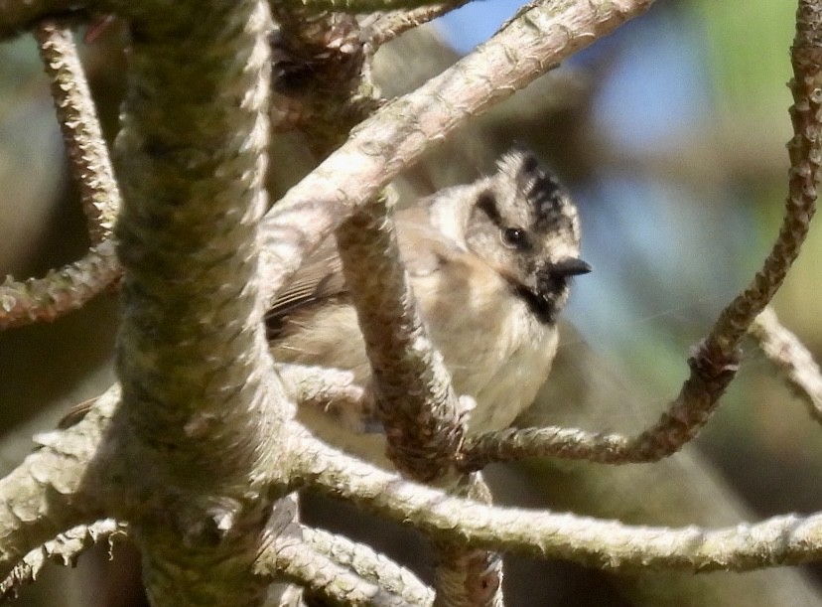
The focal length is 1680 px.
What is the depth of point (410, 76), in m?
0.34
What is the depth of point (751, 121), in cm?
34.5
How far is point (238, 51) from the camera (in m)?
0.16
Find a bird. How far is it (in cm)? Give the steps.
Location: (457, 292)
Endpoints: (64, 427), (576, 228)
Span in the image = sqrt((576 - 64)**2 + (427 - 228)**2) = 549 px
Real span ~ 10.3 cm
Depth = focal length * real span / span in the image = 1680 * 10.3 / 549 = 31.5 cm
